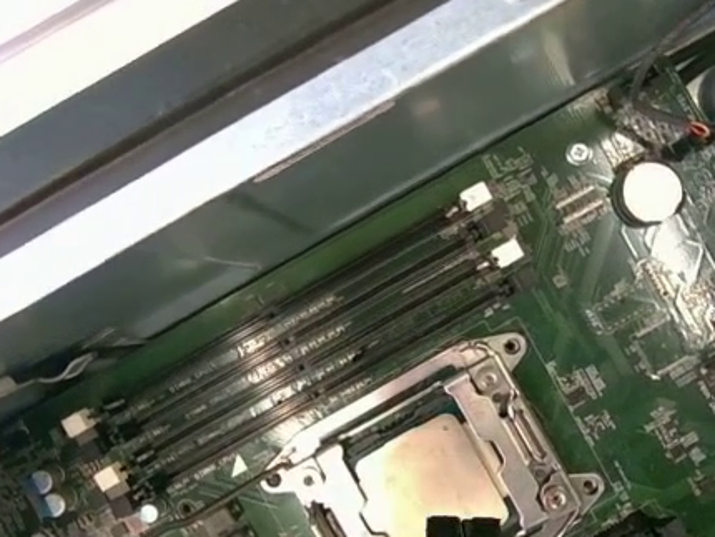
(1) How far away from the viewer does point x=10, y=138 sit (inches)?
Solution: That's 3.2 inches.
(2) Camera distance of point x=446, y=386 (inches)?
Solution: Point x=446, y=386 sits about 8.6 inches away.
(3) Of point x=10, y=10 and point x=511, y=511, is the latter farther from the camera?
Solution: No.
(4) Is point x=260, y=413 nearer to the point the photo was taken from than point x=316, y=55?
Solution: No.
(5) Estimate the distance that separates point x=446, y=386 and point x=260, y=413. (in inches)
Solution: Somewhere around 2.5 inches.
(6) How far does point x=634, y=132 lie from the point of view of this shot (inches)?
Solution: Roughly 8.6 inches from the viewpoint.
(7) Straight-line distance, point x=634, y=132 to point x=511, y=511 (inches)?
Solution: Somewhere around 5.3 inches.
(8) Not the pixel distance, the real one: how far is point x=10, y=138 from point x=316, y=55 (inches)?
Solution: It comes to 1.5 inches.
